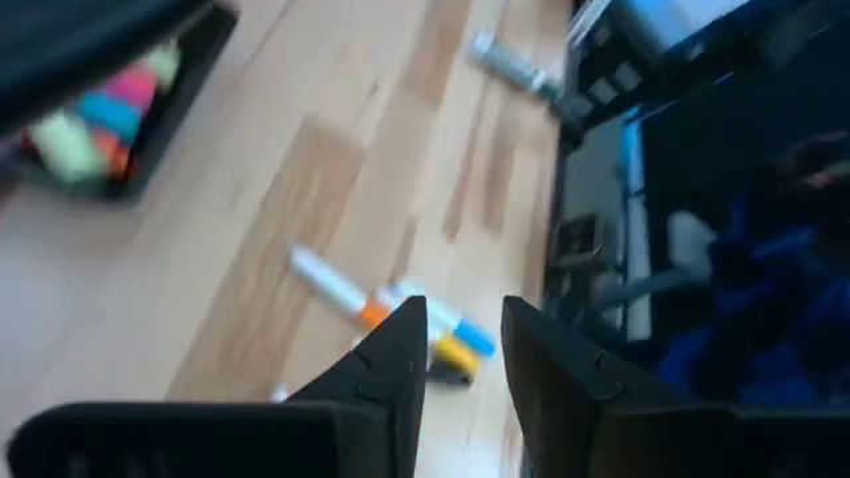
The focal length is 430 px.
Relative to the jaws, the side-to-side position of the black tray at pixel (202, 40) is 11.8 cm left.
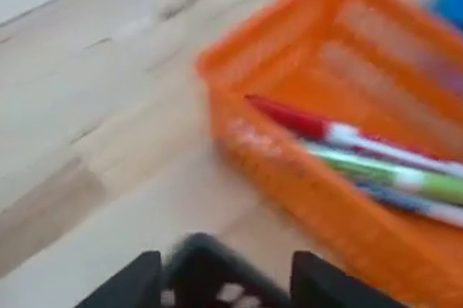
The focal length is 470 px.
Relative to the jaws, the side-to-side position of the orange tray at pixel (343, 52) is 7.5 cm right.
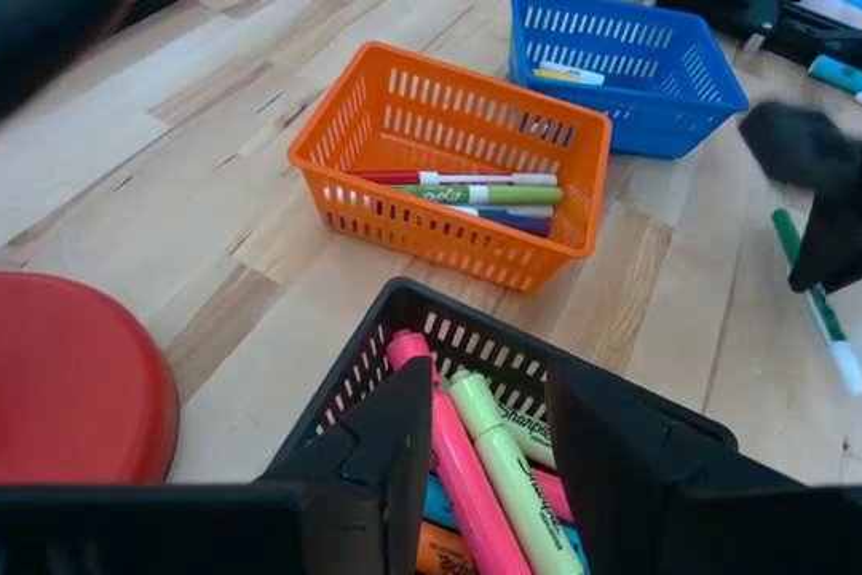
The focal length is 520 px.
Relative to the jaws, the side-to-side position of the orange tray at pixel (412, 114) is 3.2 cm left.
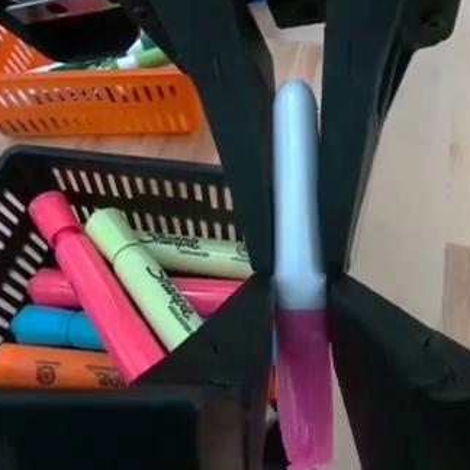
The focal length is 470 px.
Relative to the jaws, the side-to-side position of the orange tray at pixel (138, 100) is 7.7 cm left.
